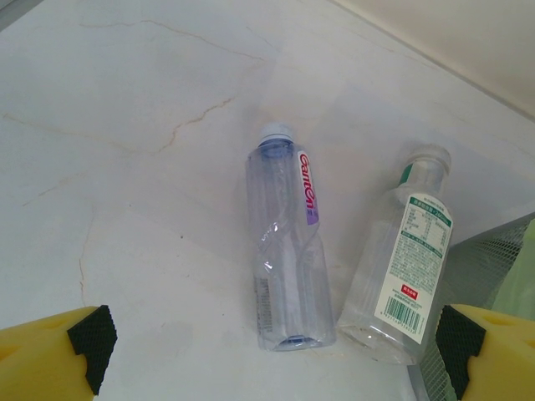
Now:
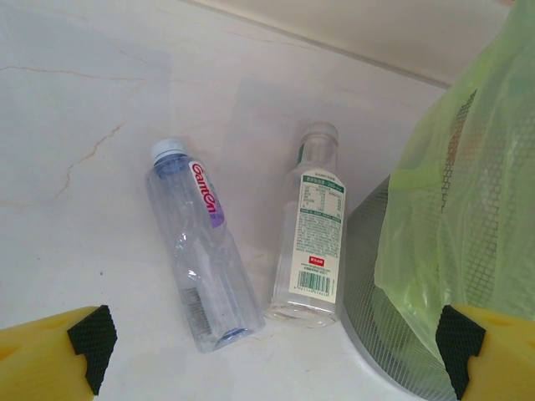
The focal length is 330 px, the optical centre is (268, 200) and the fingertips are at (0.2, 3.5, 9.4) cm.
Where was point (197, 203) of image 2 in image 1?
[297, 195]
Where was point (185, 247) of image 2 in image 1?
[273, 238]
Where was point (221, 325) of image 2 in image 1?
[288, 327]
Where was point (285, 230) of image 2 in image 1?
[368, 249]
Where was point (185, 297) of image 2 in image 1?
[259, 287]
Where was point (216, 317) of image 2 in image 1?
[285, 318]
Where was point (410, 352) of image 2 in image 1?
out of view
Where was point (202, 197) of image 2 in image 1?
[303, 190]
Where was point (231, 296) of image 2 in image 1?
[303, 300]
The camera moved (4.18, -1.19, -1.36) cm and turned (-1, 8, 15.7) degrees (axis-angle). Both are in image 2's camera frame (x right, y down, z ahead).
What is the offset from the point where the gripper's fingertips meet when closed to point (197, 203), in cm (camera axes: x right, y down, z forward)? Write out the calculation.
Same point in image 1: (297, 195)
Lens distortion: small
With the camera's turn undone = (297, 195) rotated by (1, -8, -15.7) degrees = (248, 188)
Disparity in x = 248 - 197 = 51 px
Pixels from centre = 248 - 268 = -20 px
Depth = (focal length · move right - pixels from centre · move ahead) / disparity = (330 · 4.18 - (-20) · (-1.36)) / 51 = (1379.4 - 27.2) / 51 = 1352.2 / 51 = 26.5 cm
Right of the camera = (x - centre x) · depth / focal length = (197 - 268) · 26.5 / 330 = -5.7 cm
Down from the camera = (y - centre y) · depth / focal length = (203 - 200) · 26.5 / 330 = 0.2 cm
From the fingertips = (right, down, depth) - fingertips = (-5.7, 0.2, 26.5) - (0.2, 3.5, 9.4) = (-5.9, -3.3, 17.1) cm
Between the fingers? no
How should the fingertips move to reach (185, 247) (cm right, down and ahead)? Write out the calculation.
Same point in image 1: (273, 238)
Lens distortion: small
With the camera's turn undone = (273, 238) rotated by (1, -8, -15.7) degrees = (237, 236)
Disparity in x = 237 - 185 = 52 px
Pixels from centre = 237 - 268 = -31 px
Depth = (focal length · move right - pixels from centre · move ahead) / disparity = (330 · 4.18 - (-31) · (-1.36)) / 52 = (1379.4 - 42.16) / 52 = 1337.24 / 52 = 25.7 cm
Right of the camera = (x - centre x) · depth / focal length = (185 - 268) · 25.7 / 330 = -6.5 cm
Down from the camera = (y - centre y) · depth / focal length = (247 - 200) · 25.7 / 330 = 3.7 cm
From the fingertips = (right, down, depth) - fingertips = (-6.5, 3.7, 25.7) - (0.2, 3.5, 9.4) = (-6.7, 0.2, 16.3) cm
Between the fingers? no
